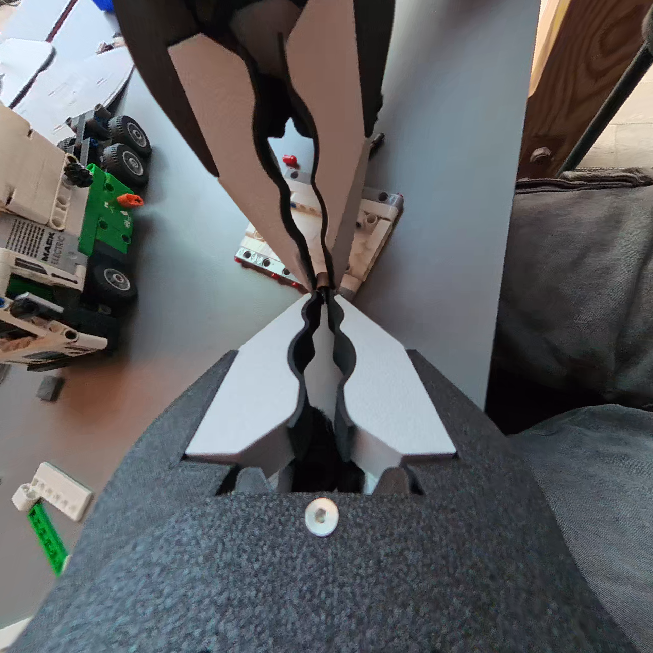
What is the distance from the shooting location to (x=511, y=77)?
17.0 cm

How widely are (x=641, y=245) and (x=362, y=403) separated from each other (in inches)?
12.91

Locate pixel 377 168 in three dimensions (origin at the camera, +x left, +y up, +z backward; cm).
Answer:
(-3.3, 10.2, -17.8)

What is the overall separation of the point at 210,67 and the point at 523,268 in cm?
30.8

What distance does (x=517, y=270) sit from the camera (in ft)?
0.93

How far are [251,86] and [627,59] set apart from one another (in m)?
0.88

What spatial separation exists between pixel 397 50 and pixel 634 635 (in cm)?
42.0

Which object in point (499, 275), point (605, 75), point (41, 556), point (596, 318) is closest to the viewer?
point (499, 275)

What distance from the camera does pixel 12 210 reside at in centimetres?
14.3

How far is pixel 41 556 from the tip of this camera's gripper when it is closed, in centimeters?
22.7

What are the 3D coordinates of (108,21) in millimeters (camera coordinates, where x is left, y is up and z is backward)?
(277, 387, -348)

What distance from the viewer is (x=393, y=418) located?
0.07 m

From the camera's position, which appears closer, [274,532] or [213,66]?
[274,532]

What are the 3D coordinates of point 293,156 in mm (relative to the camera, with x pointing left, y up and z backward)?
(23, 120, -192)

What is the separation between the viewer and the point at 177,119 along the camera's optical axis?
10.3 centimetres

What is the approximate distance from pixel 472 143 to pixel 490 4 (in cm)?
11.9

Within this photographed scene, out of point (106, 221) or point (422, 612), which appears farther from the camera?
point (106, 221)

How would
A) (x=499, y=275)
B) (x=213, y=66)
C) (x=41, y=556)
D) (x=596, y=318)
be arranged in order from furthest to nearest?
(x=596, y=318)
(x=41, y=556)
(x=499, y=275)
(x=213, y=66)

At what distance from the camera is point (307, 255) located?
0.13 metres

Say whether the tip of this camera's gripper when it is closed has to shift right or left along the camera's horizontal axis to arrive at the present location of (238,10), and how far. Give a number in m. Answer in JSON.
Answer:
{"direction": "left", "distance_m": 0.032}

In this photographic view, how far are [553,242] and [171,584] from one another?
1.171 ft

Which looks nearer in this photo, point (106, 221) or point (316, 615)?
point (316, 615)

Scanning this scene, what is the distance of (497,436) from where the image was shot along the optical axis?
68 millimetres

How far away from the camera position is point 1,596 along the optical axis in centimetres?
16.3

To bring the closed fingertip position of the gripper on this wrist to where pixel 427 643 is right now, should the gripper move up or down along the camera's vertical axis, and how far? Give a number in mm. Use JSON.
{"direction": "down", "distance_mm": 57}

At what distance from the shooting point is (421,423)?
0.07 m

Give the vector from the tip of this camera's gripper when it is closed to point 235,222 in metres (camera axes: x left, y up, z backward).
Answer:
(0.066, 0.060, -0.045)
